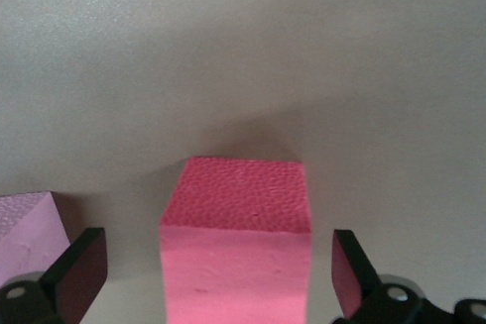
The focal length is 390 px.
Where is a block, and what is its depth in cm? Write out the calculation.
Pixel: (236, 216)
Endpoints: (161, 248), (310, 248)
Apparent span = 310 − 161 = 149 px
Actual span ≈ 5.9 cm
Depth = focal length × actual span / apparent span = 390 × 5.9 / 149 = 15.4 cm
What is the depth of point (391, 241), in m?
0.213
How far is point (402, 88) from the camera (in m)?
0.184
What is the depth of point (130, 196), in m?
0.218
